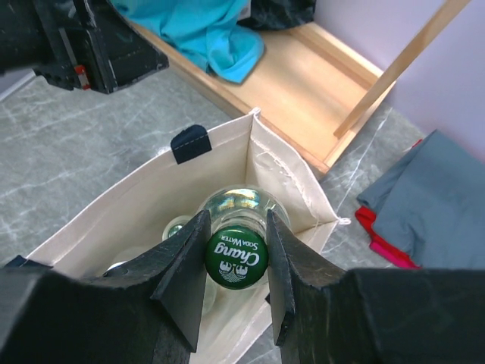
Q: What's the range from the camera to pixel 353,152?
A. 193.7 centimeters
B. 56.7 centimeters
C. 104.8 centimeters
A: B
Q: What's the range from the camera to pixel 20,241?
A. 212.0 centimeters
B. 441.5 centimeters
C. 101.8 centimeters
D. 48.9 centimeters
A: D
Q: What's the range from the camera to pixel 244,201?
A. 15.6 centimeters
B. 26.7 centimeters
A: A
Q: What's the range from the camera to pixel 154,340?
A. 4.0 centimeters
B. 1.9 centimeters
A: A
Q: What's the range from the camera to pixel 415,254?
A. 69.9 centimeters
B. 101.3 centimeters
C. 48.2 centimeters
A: C
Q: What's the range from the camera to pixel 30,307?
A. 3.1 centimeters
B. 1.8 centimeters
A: A
